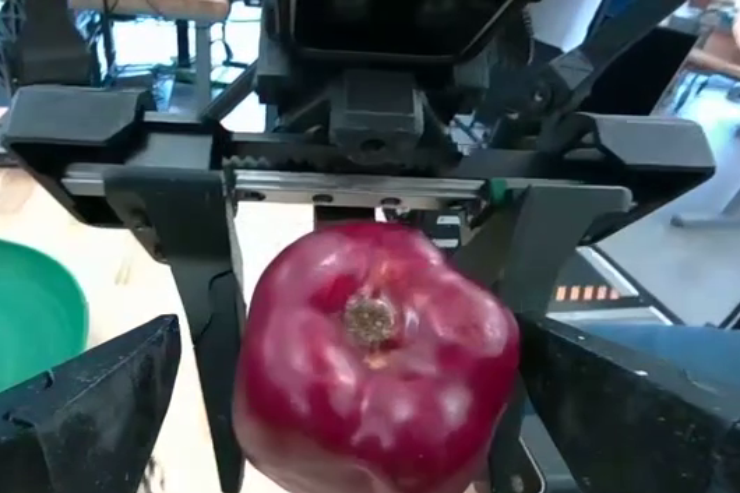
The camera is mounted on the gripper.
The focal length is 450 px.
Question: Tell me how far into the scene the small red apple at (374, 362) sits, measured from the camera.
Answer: Maybe 8 cm.

